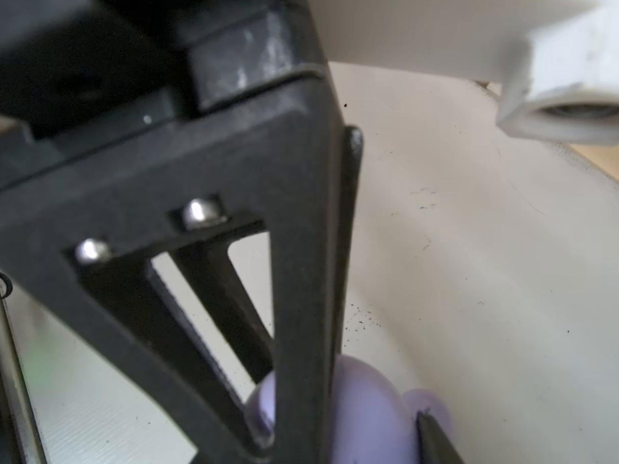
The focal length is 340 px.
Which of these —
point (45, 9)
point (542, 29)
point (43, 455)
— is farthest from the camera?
point (43, 455)

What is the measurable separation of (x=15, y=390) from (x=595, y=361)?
53.7 cm

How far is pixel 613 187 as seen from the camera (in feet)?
1.519

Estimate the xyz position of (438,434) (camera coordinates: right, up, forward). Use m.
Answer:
(0.034, -0.049, 0.084)

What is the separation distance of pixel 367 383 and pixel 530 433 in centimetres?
30.2

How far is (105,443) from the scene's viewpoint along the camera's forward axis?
0.899 ft

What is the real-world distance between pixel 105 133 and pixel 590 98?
3.31 inches

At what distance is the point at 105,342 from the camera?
0.064 m

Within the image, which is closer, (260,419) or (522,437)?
(260,419)

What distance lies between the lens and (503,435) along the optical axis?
286 mm

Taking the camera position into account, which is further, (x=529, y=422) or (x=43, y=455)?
(x=529, y=422)

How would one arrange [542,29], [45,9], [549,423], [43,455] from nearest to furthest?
[45,9]
[542,29]
[43,455]
[549,423]

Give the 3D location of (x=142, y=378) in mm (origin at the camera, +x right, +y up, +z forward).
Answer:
(-33, -27, 67)

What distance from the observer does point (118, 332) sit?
64 mm

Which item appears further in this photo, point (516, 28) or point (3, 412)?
point (3, 412)

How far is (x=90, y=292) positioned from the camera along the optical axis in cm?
6.3

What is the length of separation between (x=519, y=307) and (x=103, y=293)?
0.400 meters

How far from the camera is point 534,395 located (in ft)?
1.003

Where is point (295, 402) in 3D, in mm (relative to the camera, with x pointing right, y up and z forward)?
(-2, -32, 66)

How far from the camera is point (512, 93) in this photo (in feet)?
0.248

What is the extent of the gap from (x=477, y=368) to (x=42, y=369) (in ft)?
1.302

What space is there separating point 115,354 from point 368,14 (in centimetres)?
8.3

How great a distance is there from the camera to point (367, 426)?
0.263 ft
